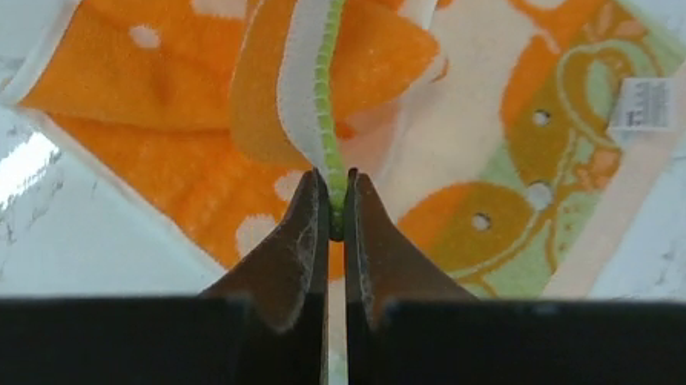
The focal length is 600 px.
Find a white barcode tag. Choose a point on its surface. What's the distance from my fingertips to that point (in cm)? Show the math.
Where the fingertips would meet: at (337, 188), depth ≈ 14.9 cm
White barcode tag: at (646, 102), depth ≈ 30.7 cm
Ahead = object depth − fingertip depth = 30.7 − 14.9 = 15.8 cm
Right of the fingertips ≈ 15.7 cm
Down from the fingertips ≈ -2.2 cm
Straight-line distance = √(ahead² + right² + down²) = √(15.8² + 15.7² + (-2.2)²) = 22.4 cm
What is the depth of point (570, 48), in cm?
30.7
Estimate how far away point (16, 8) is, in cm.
24.8
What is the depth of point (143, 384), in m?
0.031
